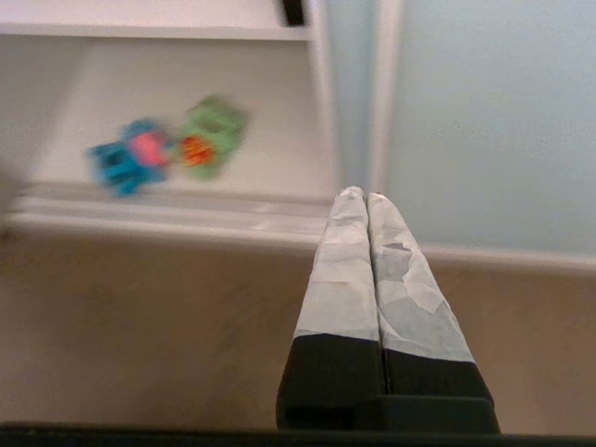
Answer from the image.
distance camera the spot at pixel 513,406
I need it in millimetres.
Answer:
approx. 784 millimeters
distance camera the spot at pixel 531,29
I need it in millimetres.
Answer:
approx. 345 millimeters
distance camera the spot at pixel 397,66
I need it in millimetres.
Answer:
approx. 390 millimeters
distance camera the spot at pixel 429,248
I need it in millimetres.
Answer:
approx. 833 millimeters
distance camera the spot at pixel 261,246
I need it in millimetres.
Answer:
approx. 970 millimeters
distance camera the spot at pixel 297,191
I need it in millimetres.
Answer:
approx. 926 millimeters
